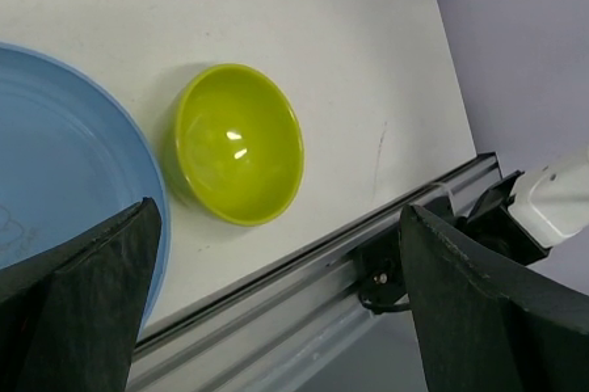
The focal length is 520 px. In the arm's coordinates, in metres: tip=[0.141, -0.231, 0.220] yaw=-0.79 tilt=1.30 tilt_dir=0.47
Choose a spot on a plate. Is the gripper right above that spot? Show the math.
Plate: at (8, 154)
Going straight down, the gripper lands at: (11, 250)
Gap right in the picture ~ -0.012 m
Gap up in the picture ~ 0.053 m
Picture right, in the arm's axes = (cos(yaw), sin(yaw)) = (cos(-0.79), sin(-0.79)) = (0.704, -0.710)
Picture up, in the arm's axes = (-sin(yaw), cos(yaw)) = (0.710, 0.704)
Move = gap right * picture right + gap up * picture up = -0.012 * (0.704, -0.710) + 0.053 * (0.710, 0.704) = (0.029, 0.046) m
Goal = tip + move = (0.141, -0.231) + (0.029, 0.046) = (0.170, -0.185) m
Distance to move = sqrt(0.029**2 + 0.046**2) = 0.054 m
Lined up (within 0.02 m)? 0.054 >= 0.02, so no
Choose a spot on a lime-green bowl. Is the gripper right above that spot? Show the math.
Lime-green bowl: at (234, 154)
Going straight down, the gripper lands at: (11, 250)
Gap right in the picture ~ 0.140 m
Gap up in the picture ~ 0.083 m
Picture right, in the arm's axes = (cos(yaw), sin(yaw)) = (cos(-0.79), sin(-0.79)) = (0.704, -0.710)
Picture up, in the arm's axes = (-sin(yaw), cos(yaw)) = (0.710, 0.704)
Move = gap right * picture right + gap up * picture up = 0.140 * (0.704, -0.710) + 0.083 * (0.710, 0.704) = (0.157, -0.041) m
Goal = tip + move = (0.141, -0.231) + (0.157, -0.041) = (0.298, -0.272) m
Distance to move = sqrt(0.157**2 + (-0.041)**2) = 0.162 m
Lined up (within 0.02 m)? 0.162 >= 0.02, so no
